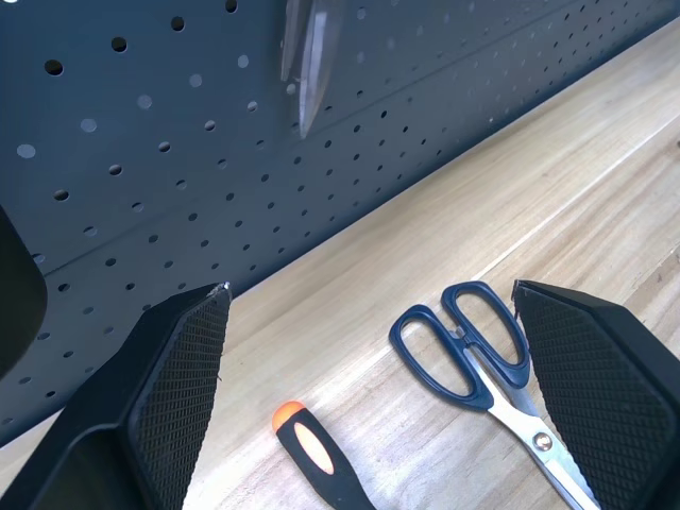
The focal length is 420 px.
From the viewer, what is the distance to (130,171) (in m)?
0.21

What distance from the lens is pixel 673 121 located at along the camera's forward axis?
421mm

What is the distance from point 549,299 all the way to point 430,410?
20.1cm

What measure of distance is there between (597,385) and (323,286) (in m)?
0.26

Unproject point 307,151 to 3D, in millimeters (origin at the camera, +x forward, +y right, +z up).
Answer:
(286, -22, 72)

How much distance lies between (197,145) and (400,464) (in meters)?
0.22

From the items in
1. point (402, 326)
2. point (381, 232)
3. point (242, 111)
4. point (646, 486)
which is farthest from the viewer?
point (381, 232)

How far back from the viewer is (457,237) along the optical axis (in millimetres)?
348

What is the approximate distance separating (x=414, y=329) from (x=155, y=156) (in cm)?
20.0

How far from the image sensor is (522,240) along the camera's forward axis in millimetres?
343

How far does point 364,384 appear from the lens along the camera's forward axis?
280mm

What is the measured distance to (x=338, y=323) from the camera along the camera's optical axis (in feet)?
1.01

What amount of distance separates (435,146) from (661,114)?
0.821 feet

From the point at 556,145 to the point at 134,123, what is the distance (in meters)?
0.38

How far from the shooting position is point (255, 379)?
0.29 m

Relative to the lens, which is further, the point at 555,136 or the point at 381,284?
the point at 555,136

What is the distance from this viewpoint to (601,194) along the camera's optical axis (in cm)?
36.7

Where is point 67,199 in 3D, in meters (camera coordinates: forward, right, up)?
(0.195, -0.127, 0.027)

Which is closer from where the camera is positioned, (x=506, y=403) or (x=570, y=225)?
(x=506, y=403)

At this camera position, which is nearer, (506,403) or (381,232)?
(506,403)

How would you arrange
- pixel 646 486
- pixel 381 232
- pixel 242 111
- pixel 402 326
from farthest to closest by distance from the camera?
pixel 381 232
pixel 402 326
pixel 242 111
pixel 646 486

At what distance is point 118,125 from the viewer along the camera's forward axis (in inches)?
7.39

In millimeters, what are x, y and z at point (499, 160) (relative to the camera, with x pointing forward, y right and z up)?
(402, 154, 92)
